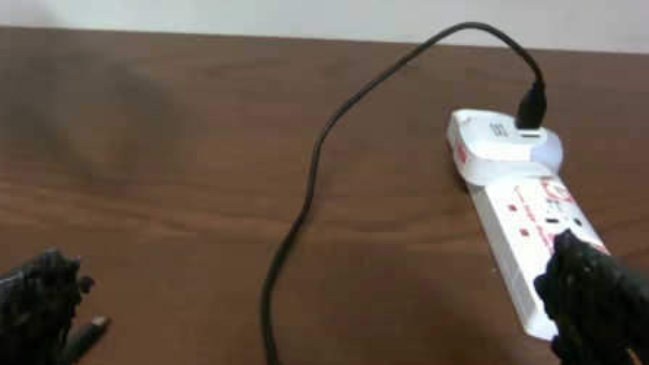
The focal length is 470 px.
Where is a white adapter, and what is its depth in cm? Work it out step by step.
Position in the image: (508, 158)
Opposite edges: (485, 232), (570, 197)
Size in pixels = √((570 − 485)² + (232 − 197)²) = 92 px
True size ≈ 6.6 cm
Distance from the camera = focal length × true size / size in pixels = 470 × 6.6 / 92 = 33.7 cm
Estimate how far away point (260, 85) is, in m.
0.510
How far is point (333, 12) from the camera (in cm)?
59.5
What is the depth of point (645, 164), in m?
0.405
